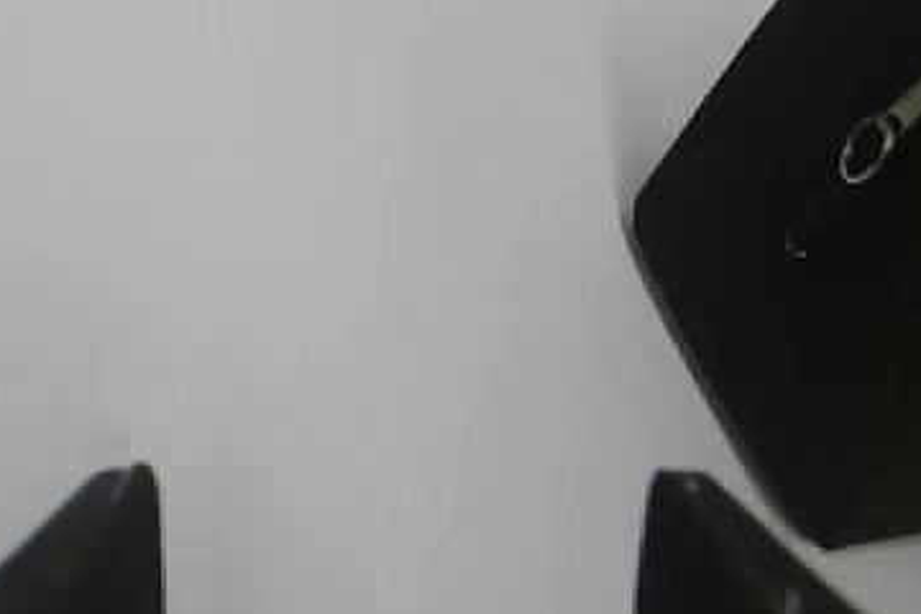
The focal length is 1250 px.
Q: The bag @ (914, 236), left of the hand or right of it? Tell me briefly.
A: Right, as far as I can tell.
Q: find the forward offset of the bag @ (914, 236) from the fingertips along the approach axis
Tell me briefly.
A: Roughly 23.1 centimeters ahead of the tips.
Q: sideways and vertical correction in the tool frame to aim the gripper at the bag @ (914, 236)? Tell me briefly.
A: Move the gripper 14.6 centimeters right and 5.4 centimeters down.
